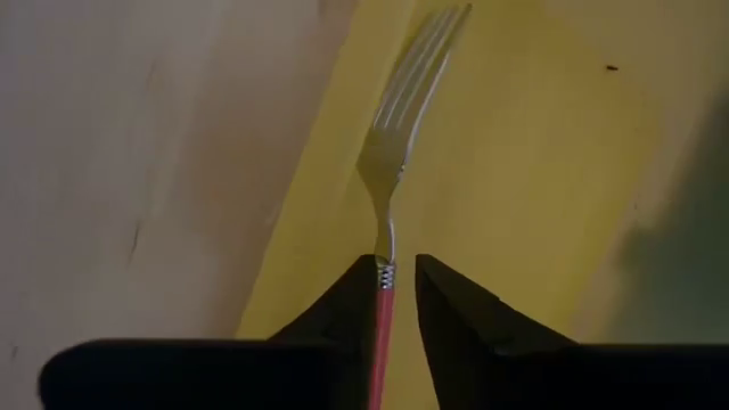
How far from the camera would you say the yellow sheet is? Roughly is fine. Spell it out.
Seventeen centimetres.
